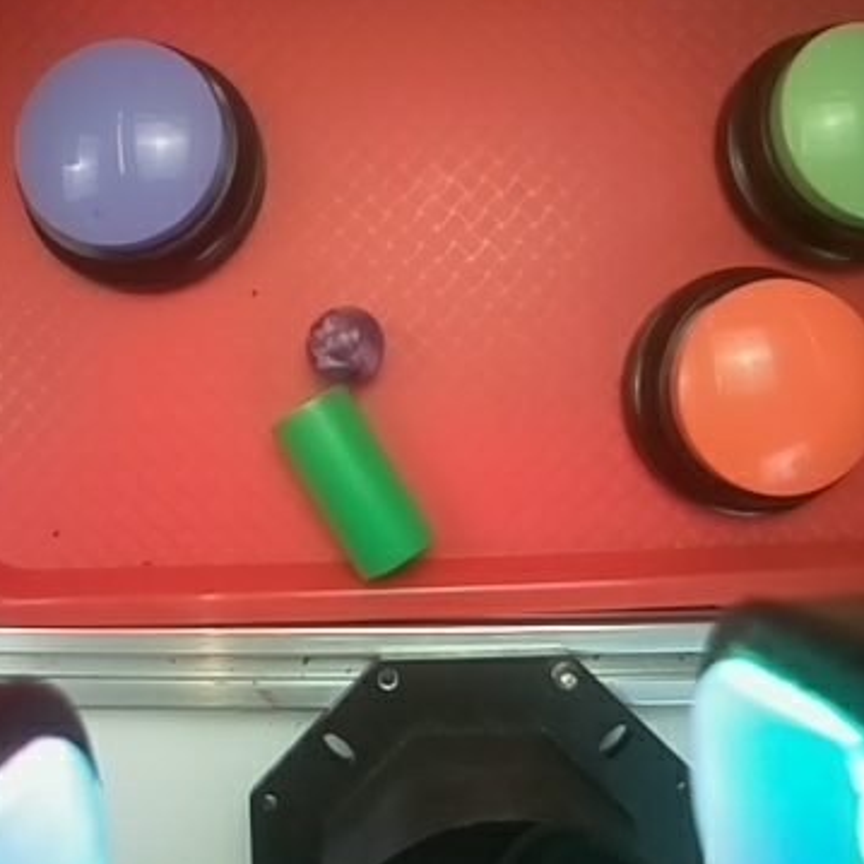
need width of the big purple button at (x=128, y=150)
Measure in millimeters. 79
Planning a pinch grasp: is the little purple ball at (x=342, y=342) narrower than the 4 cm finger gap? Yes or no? yes
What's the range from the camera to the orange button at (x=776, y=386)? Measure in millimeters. 255
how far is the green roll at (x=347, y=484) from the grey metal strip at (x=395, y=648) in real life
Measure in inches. 2.5
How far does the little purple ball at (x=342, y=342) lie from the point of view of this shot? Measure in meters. 0.263
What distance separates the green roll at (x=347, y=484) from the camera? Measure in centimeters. 26.1
